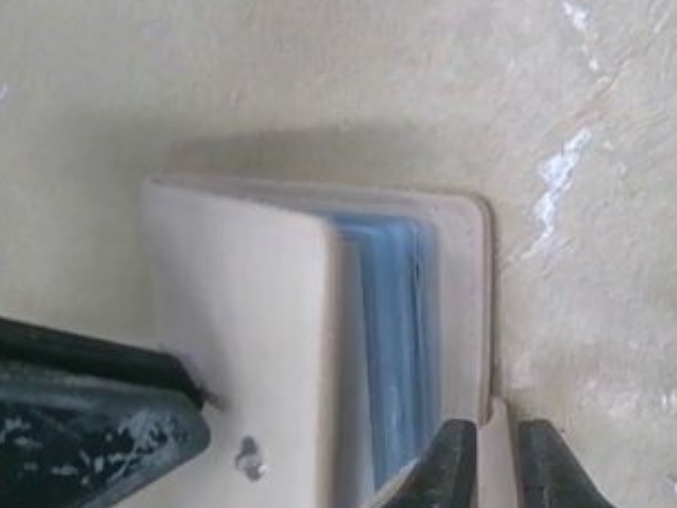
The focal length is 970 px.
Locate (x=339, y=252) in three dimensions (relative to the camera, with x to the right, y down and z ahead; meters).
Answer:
(0.001, 0.000, 0.177)

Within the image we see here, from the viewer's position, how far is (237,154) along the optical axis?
8.73 inches

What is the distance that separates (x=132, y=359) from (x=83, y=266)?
2.48 inches

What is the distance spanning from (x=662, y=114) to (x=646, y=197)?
0.58 inches

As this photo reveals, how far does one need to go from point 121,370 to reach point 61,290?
2.85 inches

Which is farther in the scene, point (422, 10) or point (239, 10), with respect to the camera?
point (239, 10)

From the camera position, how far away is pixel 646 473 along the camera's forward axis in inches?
7.03

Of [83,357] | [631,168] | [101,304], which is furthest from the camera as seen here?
[101,304]

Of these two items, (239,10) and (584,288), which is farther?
(239,10)

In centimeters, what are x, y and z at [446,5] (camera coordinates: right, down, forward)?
(2.1, -4.6, 18.5)

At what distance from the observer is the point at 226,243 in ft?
0.649

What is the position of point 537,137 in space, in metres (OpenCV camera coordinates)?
(0.037, -0.022, 0.179)

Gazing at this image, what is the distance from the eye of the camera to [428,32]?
0.618 feet

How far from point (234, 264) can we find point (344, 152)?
0.032 metres

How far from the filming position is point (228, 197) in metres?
0.204

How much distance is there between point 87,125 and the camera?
246 mm

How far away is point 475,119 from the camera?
0.186 meters

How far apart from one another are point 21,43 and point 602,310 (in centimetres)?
15.8

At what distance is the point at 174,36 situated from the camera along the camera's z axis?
22.5 centimetres

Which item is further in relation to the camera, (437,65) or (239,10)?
(239,10)

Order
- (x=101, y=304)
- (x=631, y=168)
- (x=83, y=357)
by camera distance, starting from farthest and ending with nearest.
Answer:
1. (x=101, y=304)
2. (x=83, y=357)
3. (x=631, y=168)

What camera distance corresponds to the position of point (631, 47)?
0.543 feet

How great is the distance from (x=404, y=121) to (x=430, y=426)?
61 mm
